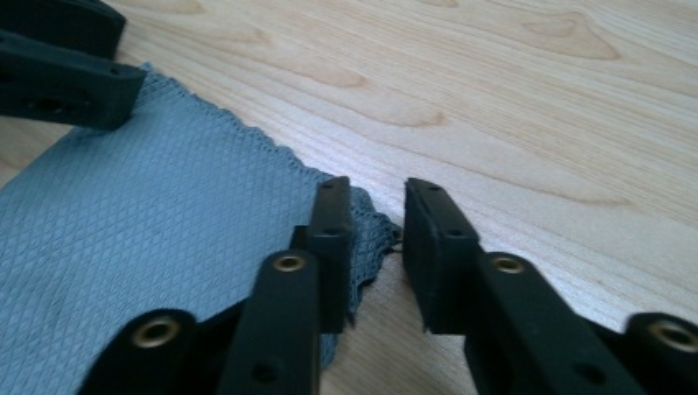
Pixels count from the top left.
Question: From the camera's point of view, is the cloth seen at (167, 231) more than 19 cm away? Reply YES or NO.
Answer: NO

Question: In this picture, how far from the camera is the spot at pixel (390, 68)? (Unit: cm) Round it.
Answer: Approx. 14 cm

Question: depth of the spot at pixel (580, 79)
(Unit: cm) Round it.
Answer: Approx. 13 cm

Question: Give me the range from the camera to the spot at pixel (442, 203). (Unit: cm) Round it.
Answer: Approx. 8 cm

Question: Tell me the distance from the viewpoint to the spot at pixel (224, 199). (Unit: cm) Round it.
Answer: Approx. 10 cm

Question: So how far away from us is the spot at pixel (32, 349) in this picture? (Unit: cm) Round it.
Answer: Approx. 9 cm

